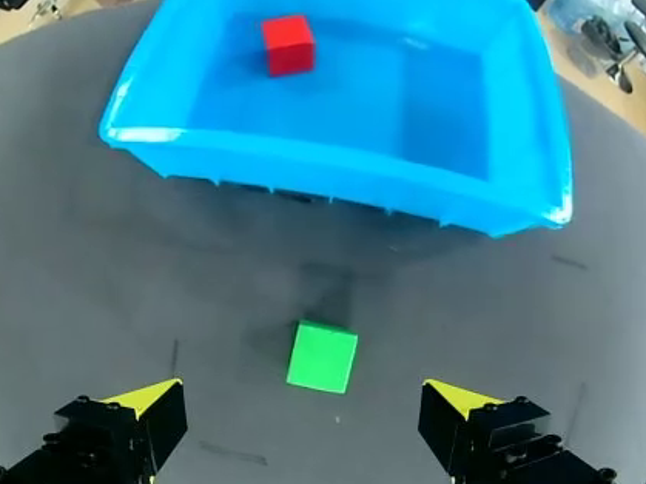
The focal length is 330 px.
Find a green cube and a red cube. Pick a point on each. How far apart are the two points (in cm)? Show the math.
Green cube: pixel (323, 358), depth ~ 15.3 cm
Red cube: pixel (287, 43), depth ~ 16.2 cm
Offset in the image plane ~ 18.0 cm
Depth offset = 16.2 - 15.3 = 0.9 cm
Straight-line distance = sqrt(offset in the image plane**2 + depth offset**2) = sqrt(18.0**2 + 0.9**2) = 18.0 cm
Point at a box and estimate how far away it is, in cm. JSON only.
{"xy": [299, 159], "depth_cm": 11.9}
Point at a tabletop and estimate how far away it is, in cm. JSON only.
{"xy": [39, 268], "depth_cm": 18.1}
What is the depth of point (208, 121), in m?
0.19
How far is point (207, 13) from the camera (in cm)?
15.9
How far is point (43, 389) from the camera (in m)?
0.17
